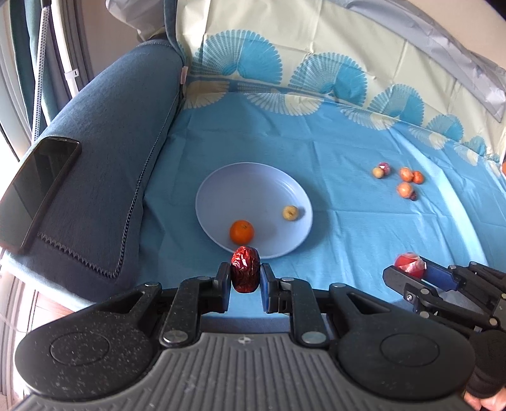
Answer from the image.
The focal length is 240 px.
Please, the length of the dark red date at (245, 271) in cm? Answer: 2.8
From this vantage point, how far off is the yellowish fruit at (290, 213) in cm? Answer: 39.4
width of the dark red date at (245, 271) in cm? Answer: 1.7
